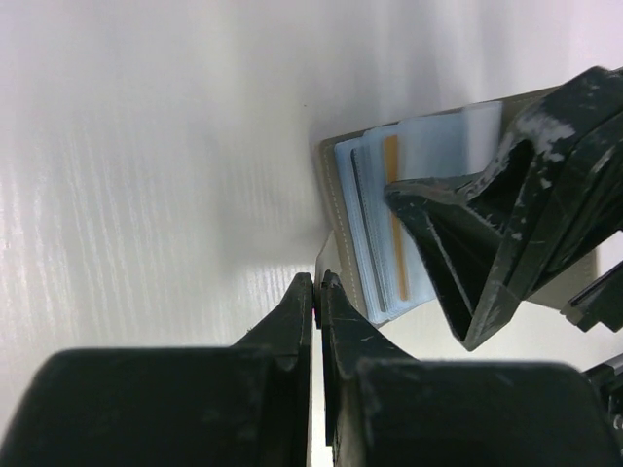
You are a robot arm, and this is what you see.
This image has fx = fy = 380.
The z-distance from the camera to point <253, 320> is 180 millimetres.
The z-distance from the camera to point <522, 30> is 234 millimetres.
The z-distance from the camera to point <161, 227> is 155 millimetres.
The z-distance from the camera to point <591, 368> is 334 millimetres.
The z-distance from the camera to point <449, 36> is 209 millimetres.
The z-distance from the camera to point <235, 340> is 177 millimetres.
